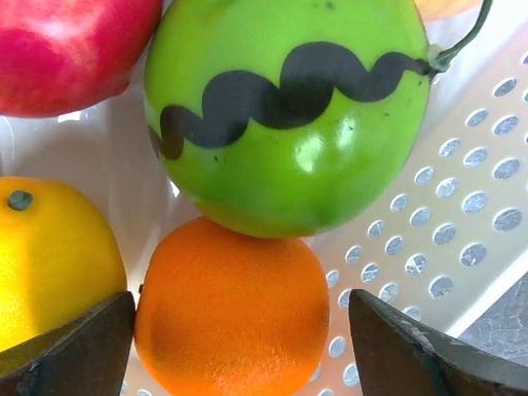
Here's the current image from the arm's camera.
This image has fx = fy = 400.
Input: The white lattice basket seen at (473, 212) left of the gripper? (yes/no)
Output: No.
Input: sideways move needed to align with the green round fruit seen at (286, 104)? No need to be exact.
Output: 1 centimeter to the right.
Input: Looking at this photo, what's the depth of the white lattice basket seen at (473, 212)? No need to be exact.
Output: 14 centimeters.
Input: Let me know the depth of the green round fruit seen at (286, 104). No need to be exact.
Output: 9 centimeters.
